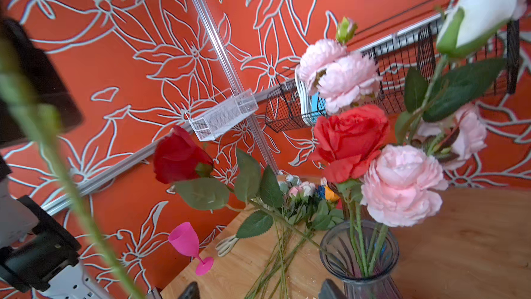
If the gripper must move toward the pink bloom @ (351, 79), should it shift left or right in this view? right
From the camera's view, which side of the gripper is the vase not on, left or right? left
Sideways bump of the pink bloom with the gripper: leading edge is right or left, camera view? right
